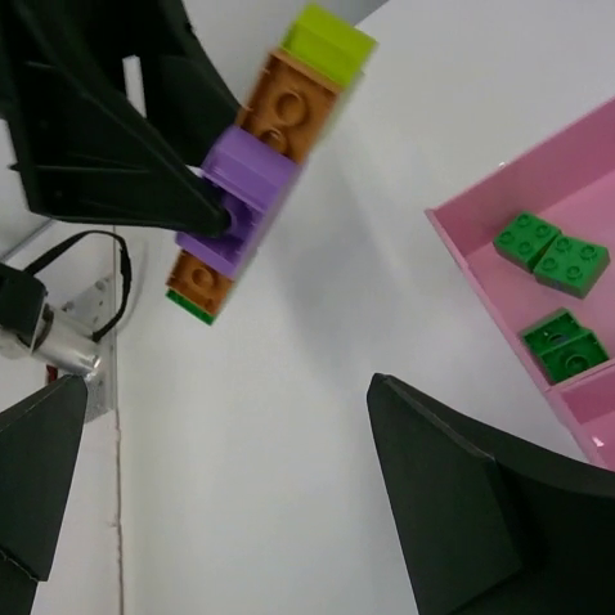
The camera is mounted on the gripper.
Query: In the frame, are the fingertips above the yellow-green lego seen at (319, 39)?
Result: No.
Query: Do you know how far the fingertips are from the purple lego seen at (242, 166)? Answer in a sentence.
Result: From the fingertips, the distance to the purple lego seen at (242, 166) comes to 3.8 in.
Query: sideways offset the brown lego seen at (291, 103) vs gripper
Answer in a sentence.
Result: The horizontal offset in the image from the tool tip to the brown lego seen at (291, 103) is 1.0 in right.
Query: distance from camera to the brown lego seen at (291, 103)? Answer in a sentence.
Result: Looking through the camera, the brown lego seen at (291, 103) is about 7.8 in away.
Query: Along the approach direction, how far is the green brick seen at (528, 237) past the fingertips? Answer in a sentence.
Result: Moving straight along its axis, the tool tip reaches the level of the green brick seen at (528, 237) after 7.6 in.
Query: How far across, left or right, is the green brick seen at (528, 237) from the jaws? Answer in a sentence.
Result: The side-to-side move that centers the gripper on the green brick seen at (528, 237) is 8.4 in right.
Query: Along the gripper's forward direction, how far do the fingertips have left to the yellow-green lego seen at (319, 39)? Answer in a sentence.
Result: The yellow-green lego seen at (319, 39) lies ahead of the gripper tips, along the gripper axis, by 4.9 in.
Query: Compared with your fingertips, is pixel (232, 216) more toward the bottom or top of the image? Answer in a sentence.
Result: Pixel (232, 216) is closer to the top edge than the fingertips.
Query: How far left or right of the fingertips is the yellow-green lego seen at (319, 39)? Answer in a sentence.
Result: Laterally, the yellow-green lego seen at (319, 39) lies away from the gripper tips by 1.4 in right.
